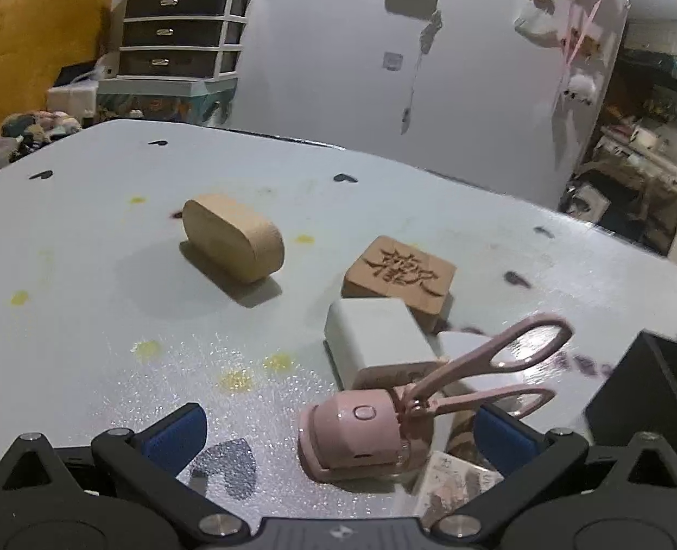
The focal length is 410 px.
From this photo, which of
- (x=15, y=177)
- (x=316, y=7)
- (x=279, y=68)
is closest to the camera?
(x=15, y=177)

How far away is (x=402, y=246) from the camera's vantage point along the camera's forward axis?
0.299 meters

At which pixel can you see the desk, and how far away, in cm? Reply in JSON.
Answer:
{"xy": [69, 296], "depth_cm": 21.5}

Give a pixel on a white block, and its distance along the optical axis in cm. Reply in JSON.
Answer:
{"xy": [373, 340], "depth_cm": 19.5}

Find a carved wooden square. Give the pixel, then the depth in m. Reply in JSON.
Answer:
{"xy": [400, 270], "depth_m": 0.273}

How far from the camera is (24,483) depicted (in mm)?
63

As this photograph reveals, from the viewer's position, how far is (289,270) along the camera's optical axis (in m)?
0.283

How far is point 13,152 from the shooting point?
465 mm

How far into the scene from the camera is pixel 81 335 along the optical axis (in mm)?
193

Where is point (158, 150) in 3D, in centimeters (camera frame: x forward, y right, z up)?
(45.6, -22.2, 16.0)

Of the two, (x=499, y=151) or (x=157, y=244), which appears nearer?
(x=157, y=244)

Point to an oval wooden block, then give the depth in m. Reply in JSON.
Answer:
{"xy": [232, 237], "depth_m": 0.245}

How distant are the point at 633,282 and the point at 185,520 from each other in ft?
1.751

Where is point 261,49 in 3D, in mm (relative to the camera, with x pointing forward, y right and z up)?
(1128, -240, 718)

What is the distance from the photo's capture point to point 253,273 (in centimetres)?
24.8

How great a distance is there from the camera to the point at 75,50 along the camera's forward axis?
0.974 meters

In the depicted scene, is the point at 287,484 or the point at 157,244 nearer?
the point at 287,484

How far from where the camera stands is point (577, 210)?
1150 mm

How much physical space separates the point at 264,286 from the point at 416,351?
11.3cm

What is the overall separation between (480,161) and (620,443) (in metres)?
1.165

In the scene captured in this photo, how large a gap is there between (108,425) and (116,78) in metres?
1.134

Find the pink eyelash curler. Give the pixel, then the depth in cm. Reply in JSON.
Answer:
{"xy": [368, 431], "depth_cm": 15.6}
